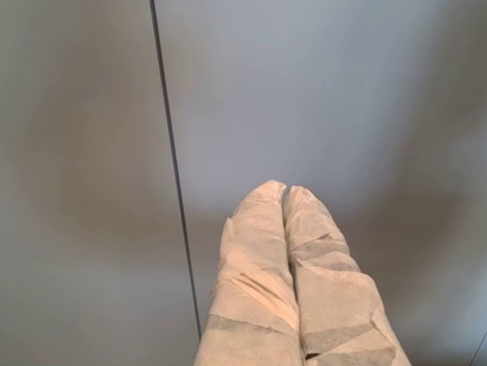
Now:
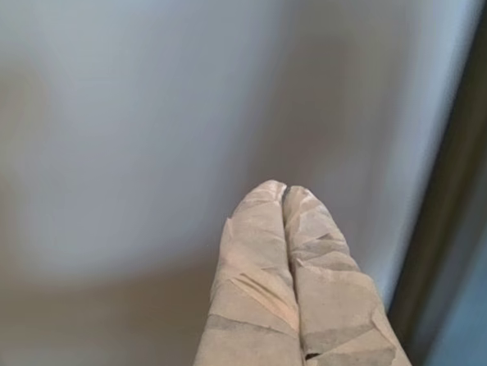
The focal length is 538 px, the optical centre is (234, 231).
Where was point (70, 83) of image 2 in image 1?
[335, 19]
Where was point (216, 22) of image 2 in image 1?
out of view
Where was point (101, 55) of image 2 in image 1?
out of view
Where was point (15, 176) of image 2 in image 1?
[267, 92]
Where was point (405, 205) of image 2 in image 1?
out of view
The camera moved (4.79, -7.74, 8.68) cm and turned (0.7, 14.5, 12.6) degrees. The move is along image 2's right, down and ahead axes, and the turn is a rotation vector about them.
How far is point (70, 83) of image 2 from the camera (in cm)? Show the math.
Match in image 1: (335, 19)
Lens distortion: small
With the camera's turn undone = (335, 19) rotated by (-0.7, -14.5, -12.6) degrees = (151, 26)
Disparity in x = 151 - 70 = 81 px
Pixels from centre = 151 - 234 = -83 px
Depth = (focal length × move right - pixels from centre × move ahead) / disparity = (538 × 4.79 - (-83) × 8.68) / 81 = (2577.02 - (-720.44)) / 81 = 3297.46 / 81 = 40.7 cm
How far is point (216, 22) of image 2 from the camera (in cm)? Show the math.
Match in image 1: out of view, so can't triangulate
Estimated depth ≈ 41.2 cm
